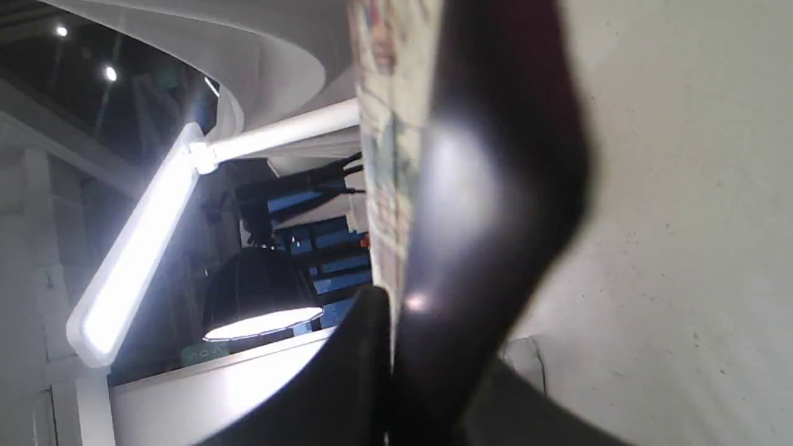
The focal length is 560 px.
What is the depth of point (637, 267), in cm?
38.6
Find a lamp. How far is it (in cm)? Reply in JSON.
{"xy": [260, 302], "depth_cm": 361.7}
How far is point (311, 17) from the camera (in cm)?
193.0
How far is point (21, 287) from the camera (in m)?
3.90
